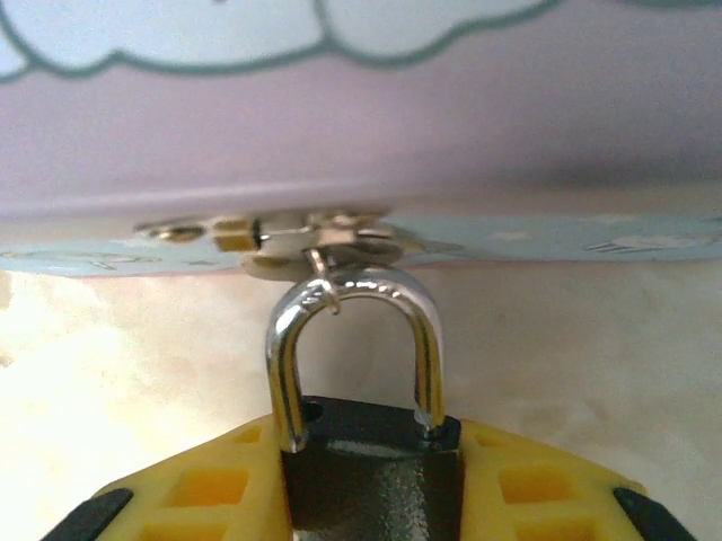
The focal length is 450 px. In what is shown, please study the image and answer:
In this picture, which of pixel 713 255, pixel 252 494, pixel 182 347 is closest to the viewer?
pixel 252 494

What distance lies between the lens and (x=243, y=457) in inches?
2.91

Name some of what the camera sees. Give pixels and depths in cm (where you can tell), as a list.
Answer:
- tin [361, 136]
- padlock [370, 457]: 7.2 cm

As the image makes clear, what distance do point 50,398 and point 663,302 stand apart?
0.481 ft

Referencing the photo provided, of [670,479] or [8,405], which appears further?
[8,405]

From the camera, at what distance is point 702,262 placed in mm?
93

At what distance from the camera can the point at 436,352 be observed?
0.07m

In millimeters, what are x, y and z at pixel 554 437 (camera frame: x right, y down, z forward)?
(41, 35, 94)

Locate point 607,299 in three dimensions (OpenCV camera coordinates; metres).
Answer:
(0.053, 0.005, 0.095)

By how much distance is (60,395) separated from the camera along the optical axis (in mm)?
111

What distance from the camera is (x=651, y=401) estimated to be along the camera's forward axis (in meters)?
0.09

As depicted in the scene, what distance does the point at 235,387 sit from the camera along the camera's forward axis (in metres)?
0.10

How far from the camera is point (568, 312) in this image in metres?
0.10

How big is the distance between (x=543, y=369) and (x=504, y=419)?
0.54 inches

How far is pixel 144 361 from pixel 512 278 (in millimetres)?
90

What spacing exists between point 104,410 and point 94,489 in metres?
0.02

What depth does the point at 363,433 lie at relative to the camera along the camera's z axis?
0.08 metres

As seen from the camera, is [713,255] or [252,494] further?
[713,255]
